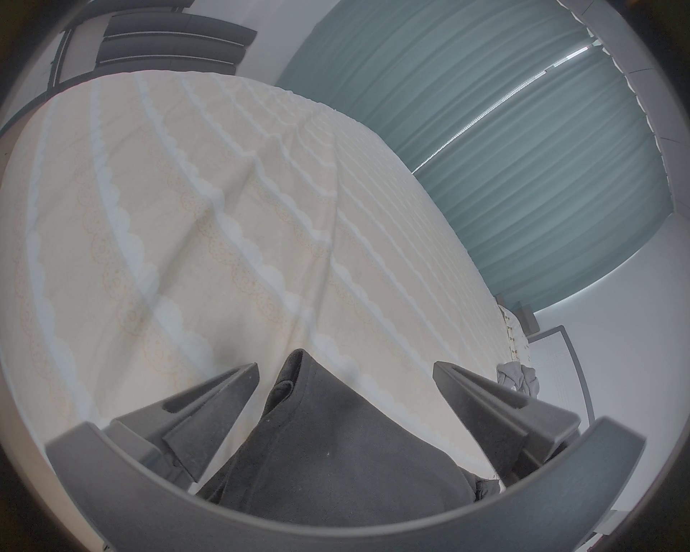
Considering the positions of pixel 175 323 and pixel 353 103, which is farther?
pixel 353 103

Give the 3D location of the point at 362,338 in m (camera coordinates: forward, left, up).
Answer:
(0.181, -0.019, -0.063)

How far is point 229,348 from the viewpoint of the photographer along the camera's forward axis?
0.341 ft

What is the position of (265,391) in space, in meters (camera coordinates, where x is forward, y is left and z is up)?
(0.105, 0.051, -0.075)

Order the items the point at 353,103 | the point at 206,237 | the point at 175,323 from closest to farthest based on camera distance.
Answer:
the point at 175,323
the point at 206,237
the point at 353,103

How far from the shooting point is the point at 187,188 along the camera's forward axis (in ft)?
0.402

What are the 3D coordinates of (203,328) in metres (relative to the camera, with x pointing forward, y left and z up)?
(0.099, 0.088, -0.033)

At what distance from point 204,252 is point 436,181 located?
153.9 cm

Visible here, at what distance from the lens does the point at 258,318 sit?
0.126 metres

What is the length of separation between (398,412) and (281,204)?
255 millimetres

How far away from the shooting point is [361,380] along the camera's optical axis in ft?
0.517

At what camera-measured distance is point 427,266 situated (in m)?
0.389

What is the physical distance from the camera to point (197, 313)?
9.9cm

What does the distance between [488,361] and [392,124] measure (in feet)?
5.120

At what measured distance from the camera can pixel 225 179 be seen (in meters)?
0.148

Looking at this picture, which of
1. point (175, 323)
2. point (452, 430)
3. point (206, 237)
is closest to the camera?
point (175, 323)

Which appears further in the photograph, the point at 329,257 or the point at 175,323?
the point at 329,257

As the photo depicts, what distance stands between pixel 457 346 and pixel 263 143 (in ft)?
1.586

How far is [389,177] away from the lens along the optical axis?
1.780 feet

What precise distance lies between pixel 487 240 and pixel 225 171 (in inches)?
67.31

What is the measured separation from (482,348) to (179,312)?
652 mm

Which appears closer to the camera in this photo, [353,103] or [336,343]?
[336,343]

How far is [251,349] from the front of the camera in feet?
0.371
